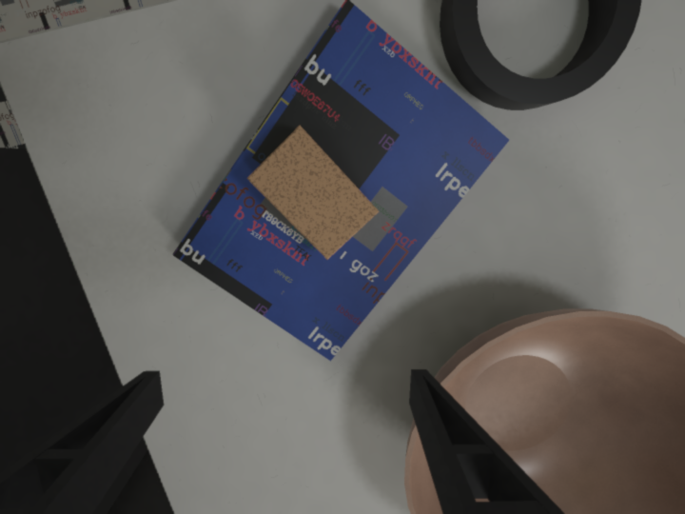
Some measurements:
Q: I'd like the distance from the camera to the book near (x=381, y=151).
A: Approximately 22 cm.
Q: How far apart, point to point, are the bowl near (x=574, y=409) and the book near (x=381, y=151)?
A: Approximately 24 cm.
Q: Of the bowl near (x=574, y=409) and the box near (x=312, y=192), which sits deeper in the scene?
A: The bowl.
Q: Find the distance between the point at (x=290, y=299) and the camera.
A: Approximately 24 cm.
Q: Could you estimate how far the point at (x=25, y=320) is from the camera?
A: Approximately 48 cm.
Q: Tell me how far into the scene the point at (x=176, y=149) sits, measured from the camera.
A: Approximately 24 cm.
